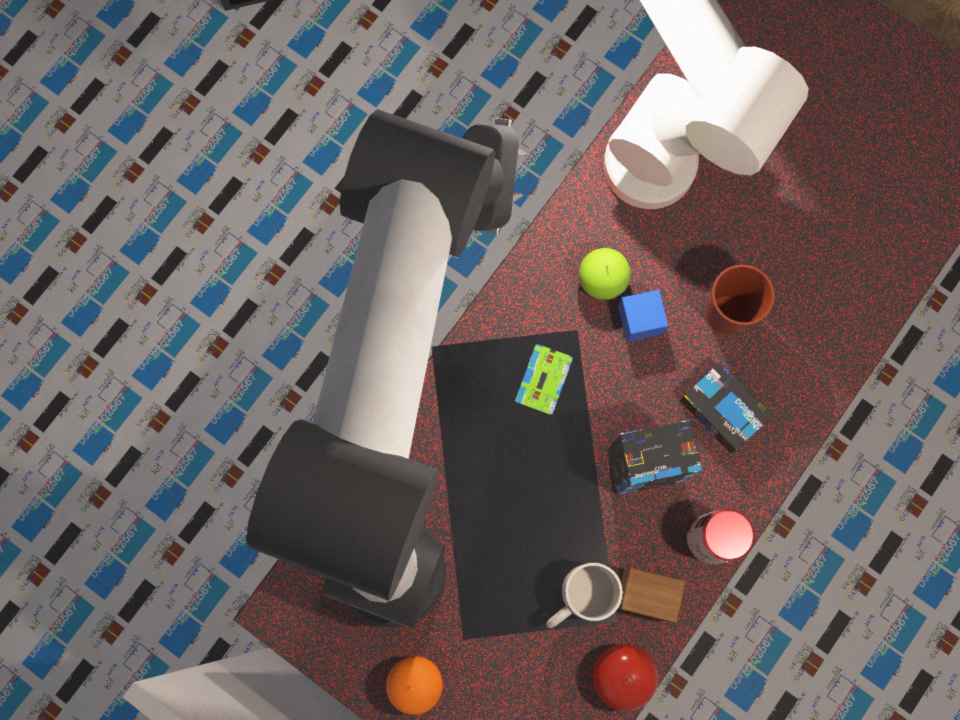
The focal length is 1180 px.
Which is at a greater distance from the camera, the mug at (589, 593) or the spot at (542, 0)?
the spot at (542, 0)
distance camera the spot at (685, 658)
215 cm
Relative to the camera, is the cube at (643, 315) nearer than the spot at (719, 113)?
no
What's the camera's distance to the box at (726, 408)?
158 cm
